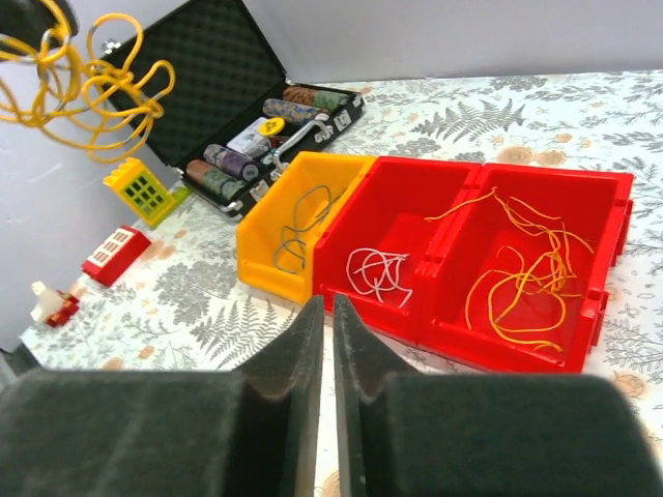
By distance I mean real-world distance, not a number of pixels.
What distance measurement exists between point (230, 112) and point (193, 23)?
0.158 meters

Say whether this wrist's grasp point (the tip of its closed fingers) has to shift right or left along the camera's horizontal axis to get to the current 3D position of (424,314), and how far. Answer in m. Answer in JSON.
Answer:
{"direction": "right", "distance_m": 0.078}

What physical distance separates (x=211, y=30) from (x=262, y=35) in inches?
3.81

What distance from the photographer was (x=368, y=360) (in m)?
0.086

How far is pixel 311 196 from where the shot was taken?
0.541 metres

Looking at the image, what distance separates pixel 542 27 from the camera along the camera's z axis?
0.537 meters

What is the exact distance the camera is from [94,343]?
567mm

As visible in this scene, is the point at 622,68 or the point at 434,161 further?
the point at 622,68

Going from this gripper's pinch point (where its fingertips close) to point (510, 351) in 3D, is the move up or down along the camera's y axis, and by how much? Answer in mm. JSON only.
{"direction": "down", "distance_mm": 54}

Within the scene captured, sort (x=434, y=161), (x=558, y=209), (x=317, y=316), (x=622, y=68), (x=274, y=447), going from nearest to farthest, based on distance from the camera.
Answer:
(x=274, y=447), (x=317, y=316), (x=558, y=209), (x=434, y=161), (x=622, y=68)

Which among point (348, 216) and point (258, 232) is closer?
point (348, 216)

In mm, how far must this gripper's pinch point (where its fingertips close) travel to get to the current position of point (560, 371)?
214

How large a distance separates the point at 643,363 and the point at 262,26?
832 mm

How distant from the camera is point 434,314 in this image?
334mm

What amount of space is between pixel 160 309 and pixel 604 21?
2.239ft

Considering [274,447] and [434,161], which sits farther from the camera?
[434,161]

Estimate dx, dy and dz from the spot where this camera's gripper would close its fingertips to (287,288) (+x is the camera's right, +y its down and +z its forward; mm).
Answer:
(-47, 19, 293)

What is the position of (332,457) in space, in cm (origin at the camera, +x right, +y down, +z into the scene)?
(0.0, 17.3, 34.3)

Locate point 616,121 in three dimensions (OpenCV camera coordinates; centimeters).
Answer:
(33.1, -15.3, 46.7)

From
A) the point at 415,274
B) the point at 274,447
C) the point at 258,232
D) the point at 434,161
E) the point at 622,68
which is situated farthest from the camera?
the point at 622,68

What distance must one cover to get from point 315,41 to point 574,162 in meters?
0.530

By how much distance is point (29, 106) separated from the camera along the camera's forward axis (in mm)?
653

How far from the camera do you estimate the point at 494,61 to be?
0.608 metres

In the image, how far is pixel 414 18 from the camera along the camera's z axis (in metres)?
0.623

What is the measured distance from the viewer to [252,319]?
48.3 centimetres

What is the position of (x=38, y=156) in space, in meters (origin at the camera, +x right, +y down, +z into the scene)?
(-0.492, -0.162, 0.676)

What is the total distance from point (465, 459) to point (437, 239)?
33.2 centimetres
